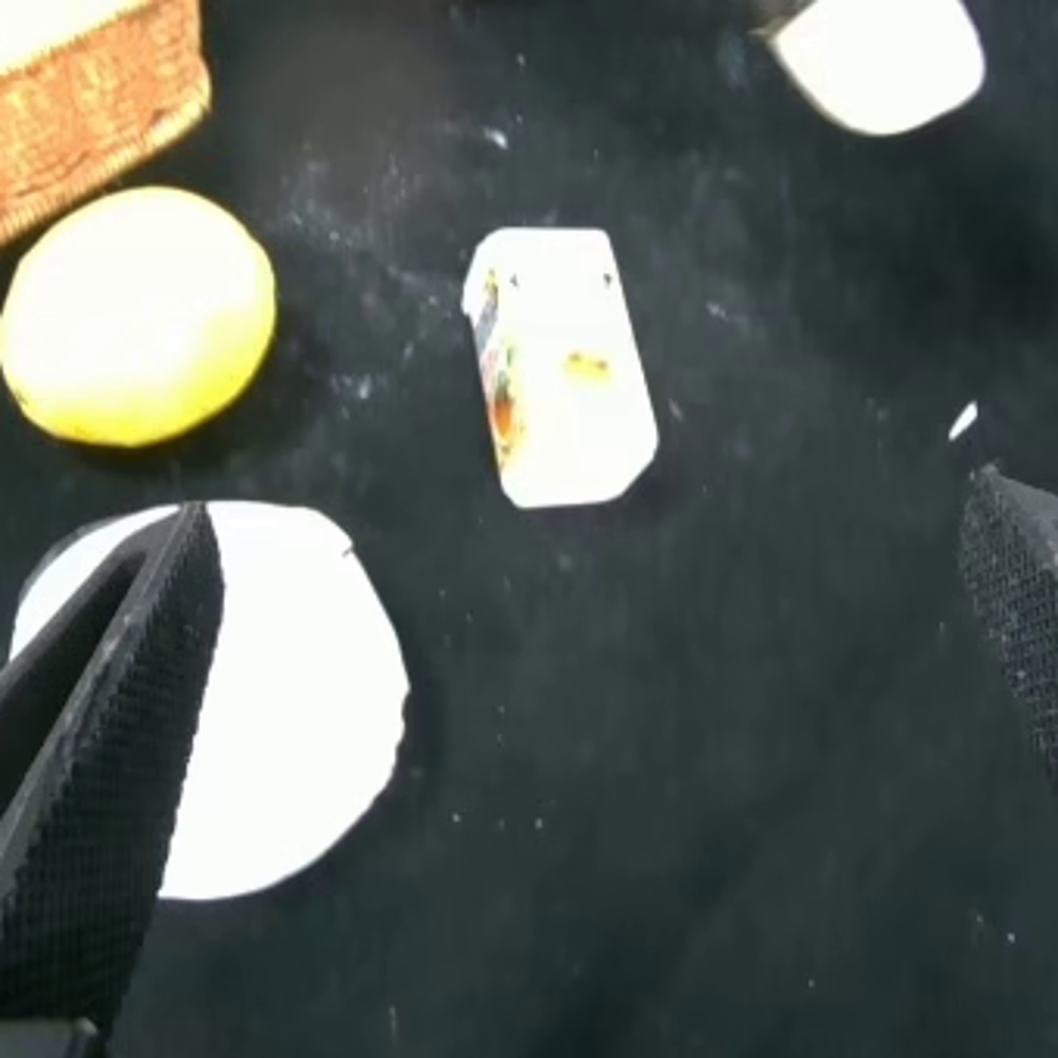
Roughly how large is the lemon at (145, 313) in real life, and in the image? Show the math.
Physical span ~ 7.8 cm
Edges: (7, 383), (263, 255)
Apparent span = sqrt((263 - 7)**2 + (383 - 255)**2) = 286 px
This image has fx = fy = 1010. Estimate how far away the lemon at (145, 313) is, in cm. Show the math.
Depth = focal length * physical span / apparent span = 1010 * 7.8 / 286 = 27.5 cm
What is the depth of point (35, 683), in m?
0.09
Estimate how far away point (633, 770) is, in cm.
30.8
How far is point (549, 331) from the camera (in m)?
0.31
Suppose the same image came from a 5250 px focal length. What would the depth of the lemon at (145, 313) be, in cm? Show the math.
Depth = focal length * physical span / apparent span = 5250 * 7.8 / 286 = 143.2 cm
